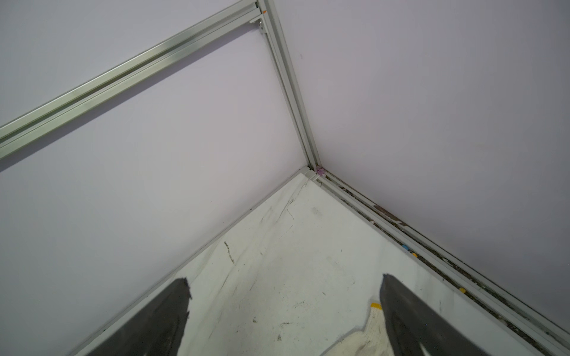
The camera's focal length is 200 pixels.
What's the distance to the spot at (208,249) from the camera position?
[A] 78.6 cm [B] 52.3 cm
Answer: B
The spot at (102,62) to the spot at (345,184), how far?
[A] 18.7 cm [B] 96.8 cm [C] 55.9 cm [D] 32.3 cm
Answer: C
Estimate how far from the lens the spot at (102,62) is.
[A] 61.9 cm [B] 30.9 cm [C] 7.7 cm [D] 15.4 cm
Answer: B
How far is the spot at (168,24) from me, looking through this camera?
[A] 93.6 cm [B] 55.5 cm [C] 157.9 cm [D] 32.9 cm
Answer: D
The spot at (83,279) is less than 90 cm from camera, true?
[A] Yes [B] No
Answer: A
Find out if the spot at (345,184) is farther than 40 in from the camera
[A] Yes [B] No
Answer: B
